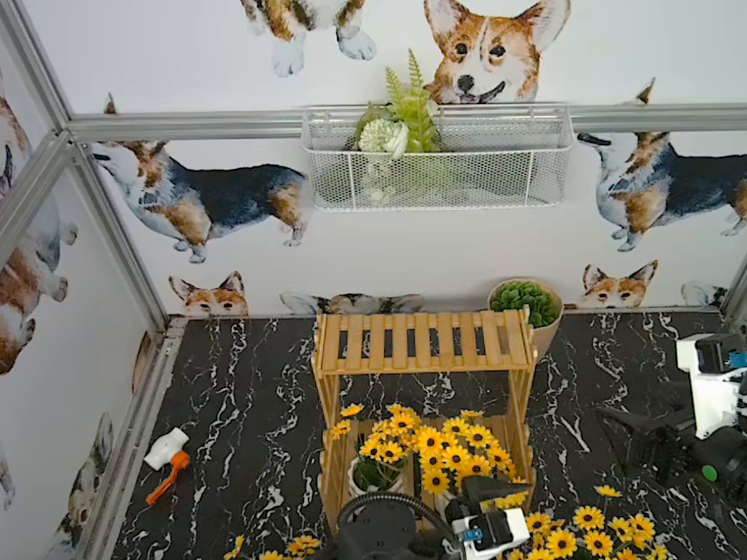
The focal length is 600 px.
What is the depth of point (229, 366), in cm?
116.5
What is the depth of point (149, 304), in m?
1.208
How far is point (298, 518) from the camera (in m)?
0.961
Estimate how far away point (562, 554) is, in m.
0.764
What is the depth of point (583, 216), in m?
1.110
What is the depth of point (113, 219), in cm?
105.7
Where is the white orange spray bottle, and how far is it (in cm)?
(170, 452), 100.6 cm
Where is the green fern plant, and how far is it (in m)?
(403, 124), 0.833 m
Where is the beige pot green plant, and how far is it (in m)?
(543, 304), 1.110 m
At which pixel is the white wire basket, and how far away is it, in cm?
(521, 161), 87.0 cm
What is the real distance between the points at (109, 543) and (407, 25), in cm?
90.2
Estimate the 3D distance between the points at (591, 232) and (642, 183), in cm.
12.0
